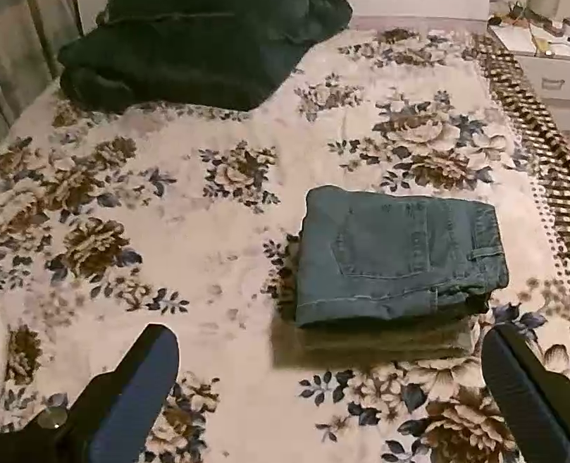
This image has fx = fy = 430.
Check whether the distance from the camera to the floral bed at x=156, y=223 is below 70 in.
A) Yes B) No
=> A
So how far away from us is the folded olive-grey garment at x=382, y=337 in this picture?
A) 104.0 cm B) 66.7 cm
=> B
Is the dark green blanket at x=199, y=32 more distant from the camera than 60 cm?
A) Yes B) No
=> A
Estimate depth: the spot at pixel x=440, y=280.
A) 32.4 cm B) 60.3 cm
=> B
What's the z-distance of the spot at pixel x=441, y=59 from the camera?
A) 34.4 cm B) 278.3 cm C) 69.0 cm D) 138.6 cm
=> D
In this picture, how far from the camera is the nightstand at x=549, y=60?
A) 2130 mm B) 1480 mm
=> B
